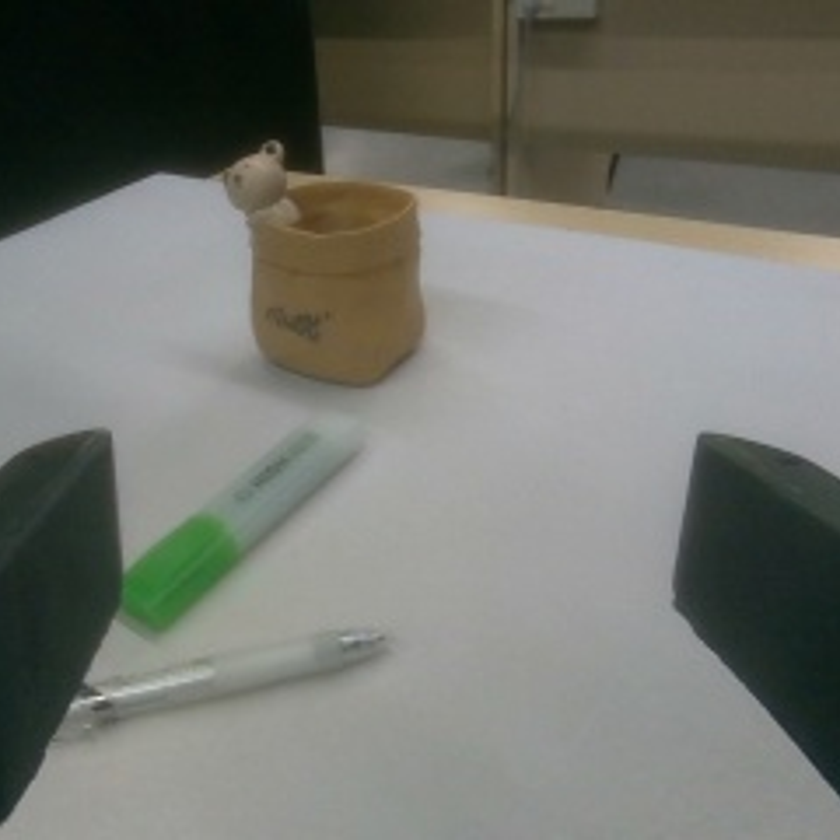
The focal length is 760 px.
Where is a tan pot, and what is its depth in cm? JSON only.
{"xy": [337, 288], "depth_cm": 33.5}
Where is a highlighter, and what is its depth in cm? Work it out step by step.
Location: (183, 568)
Endpoints: (218, 494), (259, 538)
Size in pixels = √((259 − 218)² + (538 − 494)²) = 60 px
Real size ≈ 2.2 cm
Distance = focal length × real size ÷ size in pixels = 760 × 2.2 ÷ 60 = 27.9 cm
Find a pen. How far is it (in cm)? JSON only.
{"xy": [222, 673], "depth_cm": 22.5}
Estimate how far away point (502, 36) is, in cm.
156.8
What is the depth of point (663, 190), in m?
2.335
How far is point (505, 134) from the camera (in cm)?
171.5
